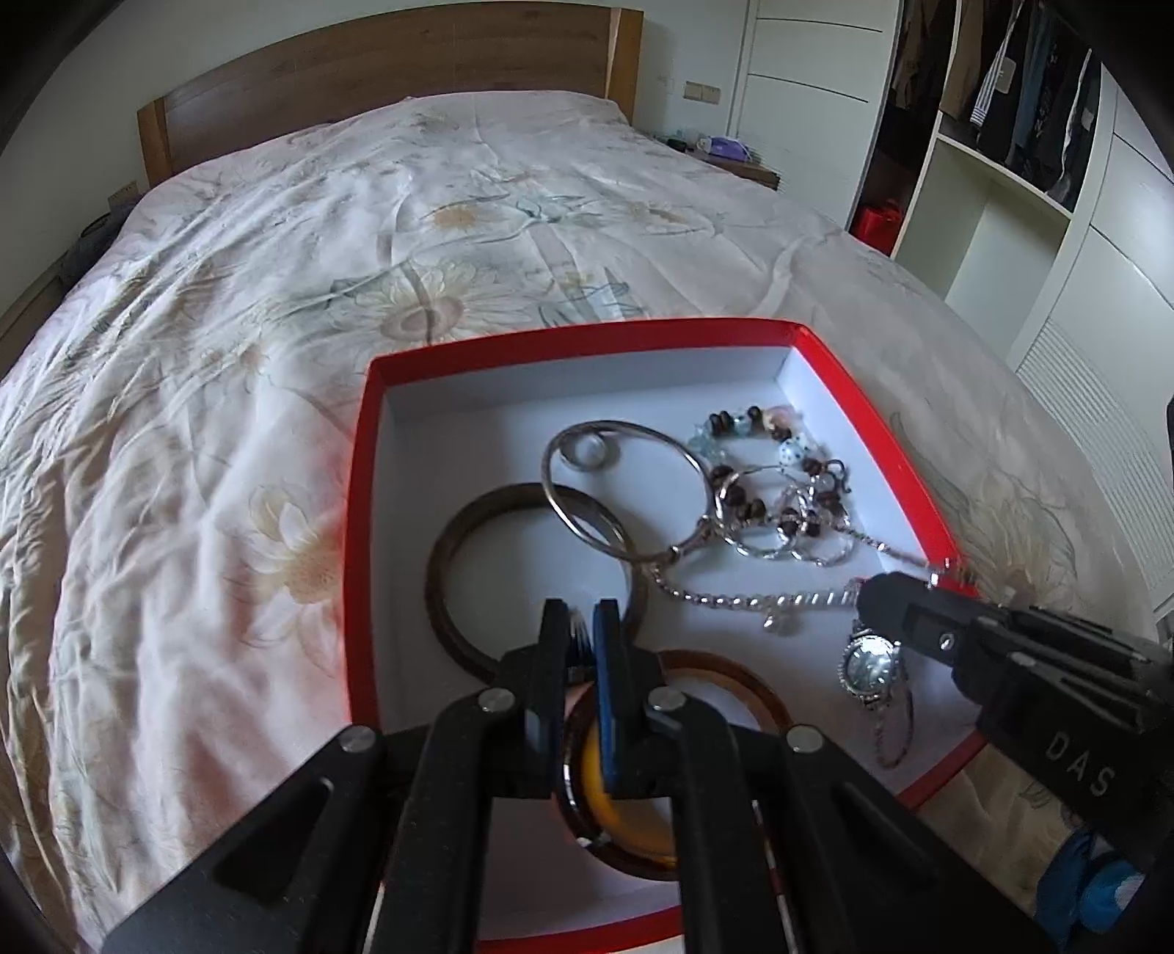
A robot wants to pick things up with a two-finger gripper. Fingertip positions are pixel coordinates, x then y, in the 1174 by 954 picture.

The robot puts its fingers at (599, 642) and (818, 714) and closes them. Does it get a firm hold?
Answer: Yes

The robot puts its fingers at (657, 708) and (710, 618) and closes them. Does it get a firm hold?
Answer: Yes

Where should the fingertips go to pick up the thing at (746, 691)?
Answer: [[627, 641], [800, 710]]

